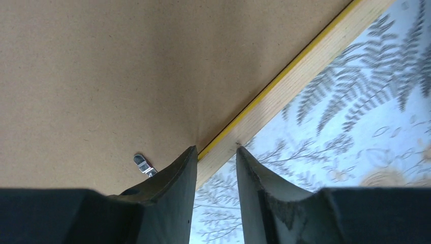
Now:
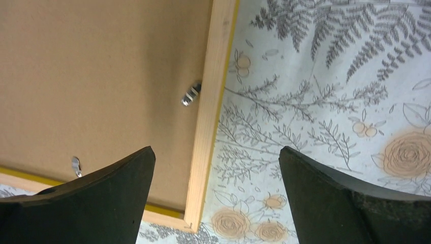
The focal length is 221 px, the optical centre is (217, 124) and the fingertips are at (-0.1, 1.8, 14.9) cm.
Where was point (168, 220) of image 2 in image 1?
out of view
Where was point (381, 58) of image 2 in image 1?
[345, 113]
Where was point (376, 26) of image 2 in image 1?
[337, 86]
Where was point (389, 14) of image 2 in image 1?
[347, 76]
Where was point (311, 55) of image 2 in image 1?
[282, 115]
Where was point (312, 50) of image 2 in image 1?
[283, 111]
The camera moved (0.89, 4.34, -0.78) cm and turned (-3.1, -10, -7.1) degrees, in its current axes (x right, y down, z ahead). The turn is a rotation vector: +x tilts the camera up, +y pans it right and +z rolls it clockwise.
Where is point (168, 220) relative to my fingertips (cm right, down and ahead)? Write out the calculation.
Same point in image 1: out of view, so can't triangulate
Depth by eye: about 21.6 cm
Right of the camera = (x - centre x) * depth / focal length = (168 - 217) * 21.6 / 221 = -4.8 cm
Down from the camera = (y - centre y) * depth / focal length = (220 - 124) * 21.6 / 221 = 9.4 cm
Offset = (right, down, depth) - fingertips = (-4.8, 9.4, 21.6) - (-0.1, 1.8, 14.9) = (-4.7, 7.6, 6.7) cm
Between the fingers? no
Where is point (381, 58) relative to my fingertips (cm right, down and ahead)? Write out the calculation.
Same point in image 1: (345, 113)
Lens distortion: small
With the camera's turn undone = (345, 113) rotated by (3.1, 10, 7.1) degrees = (405, 119)
Parallax in y = 119 - 58 = 61 px
Pixels from centre = 119 - 124 = -5 px
Depth = (focal length * move down - pixels from centre * move ahead) / parallax = (221 * 4.34 - (-5) * (-0.78)) / 61 = (959.14 - 3.9) / 61 = 955.24 / 61 = 15.7 cm
Right of the camera: about 11.9 cm
Down from the camera: about -4.8 cm
Offset = (right, down, depth) - fingertips = (11.9, -4.8, 15.7) - (-0.1, 1.8, 14.9) = (12.0, -6.6, 0.8) cm
Between the fingers? no
